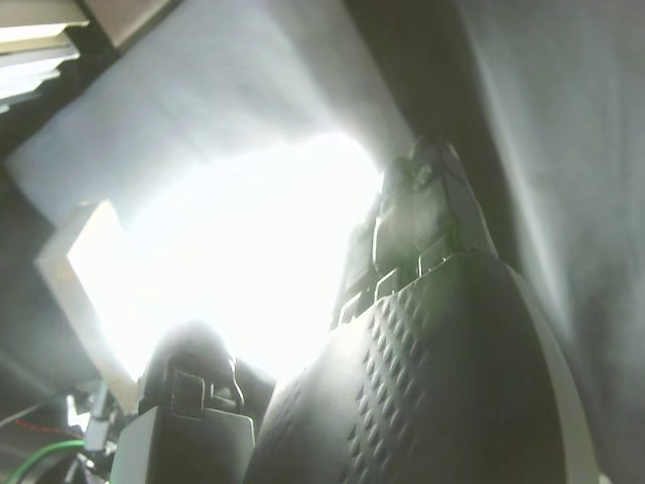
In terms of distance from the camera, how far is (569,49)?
17.4 cm

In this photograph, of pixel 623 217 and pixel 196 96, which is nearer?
pixel 623 217

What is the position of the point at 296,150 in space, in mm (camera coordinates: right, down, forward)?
(-50, -110, 342)

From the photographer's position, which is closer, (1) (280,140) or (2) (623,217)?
(2) (623,217)

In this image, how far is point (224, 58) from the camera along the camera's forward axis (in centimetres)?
30.6

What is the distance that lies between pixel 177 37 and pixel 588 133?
34.5 centimetres

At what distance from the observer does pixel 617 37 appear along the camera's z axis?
0.494 ft

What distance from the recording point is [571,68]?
17.9 centimetres

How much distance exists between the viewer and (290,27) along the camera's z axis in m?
0.285

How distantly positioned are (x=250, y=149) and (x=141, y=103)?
0.125 metres

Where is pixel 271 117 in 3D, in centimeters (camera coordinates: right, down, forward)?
(-7.2, -13.8, 32.8)

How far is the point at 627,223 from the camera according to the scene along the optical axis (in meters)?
0.211

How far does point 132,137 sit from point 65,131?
0.095 meters

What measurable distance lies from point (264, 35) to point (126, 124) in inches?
7.65

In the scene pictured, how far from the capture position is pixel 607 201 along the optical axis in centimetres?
21.4

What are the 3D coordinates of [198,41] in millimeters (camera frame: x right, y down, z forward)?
(-135, -199, 303)

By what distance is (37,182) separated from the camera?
0.434 metres

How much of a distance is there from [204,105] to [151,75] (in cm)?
6.0

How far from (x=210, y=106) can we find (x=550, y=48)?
29.5 cm

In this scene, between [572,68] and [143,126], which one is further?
[143,126]

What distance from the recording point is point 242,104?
326 mm
